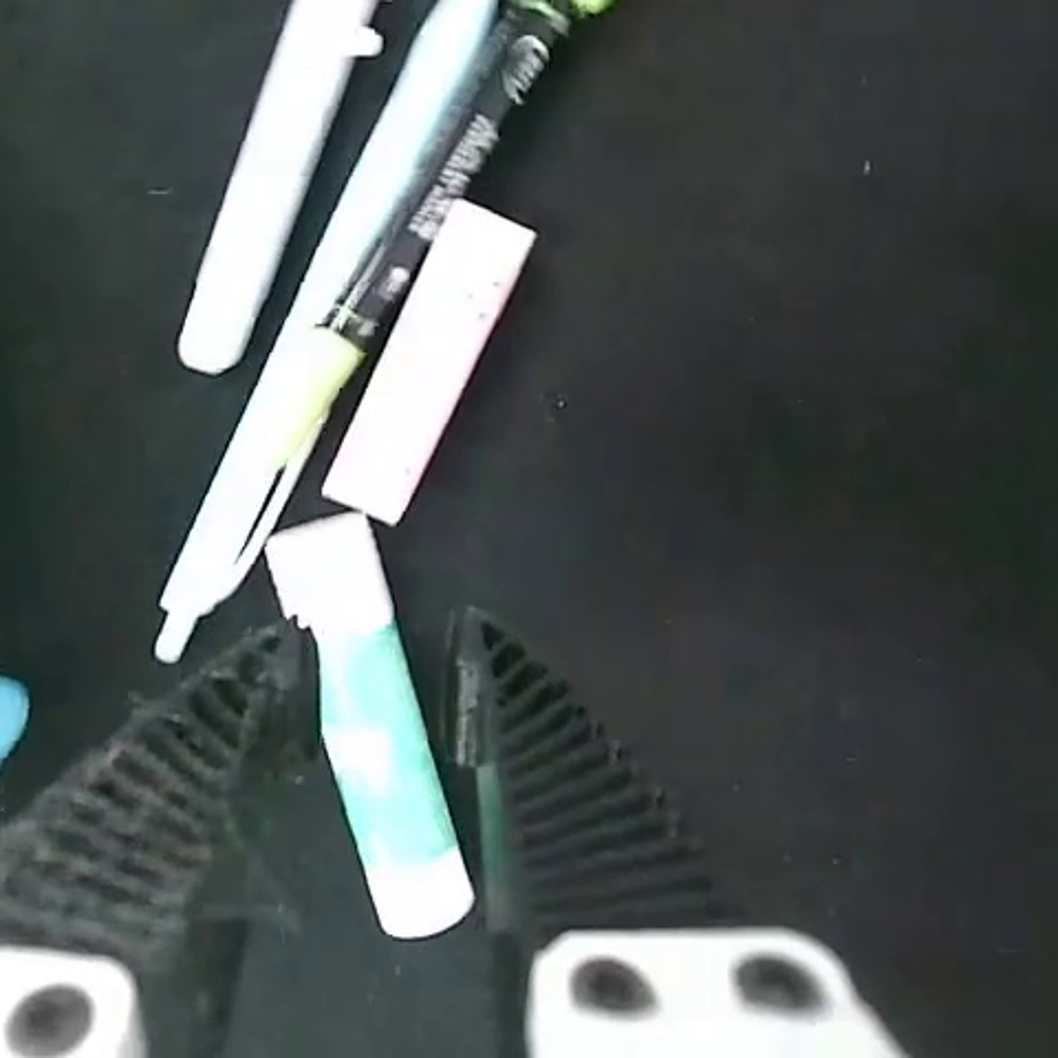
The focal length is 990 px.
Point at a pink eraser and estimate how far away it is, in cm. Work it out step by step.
Pixel: (426, 353)
Endpoints: (359, 509), (497, 214)
Size in the image = sqrt((497 - 359)**2 + (509 - 214)**2) = 326 px
Actual size ~ 6.1 cm
Distance from the camera = focal length * actual size / size in the image = 990 * 6.1 / 326 = 18.5 cm
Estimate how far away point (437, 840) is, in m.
0.193
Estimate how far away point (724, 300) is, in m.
0.198
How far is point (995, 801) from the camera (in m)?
0.204
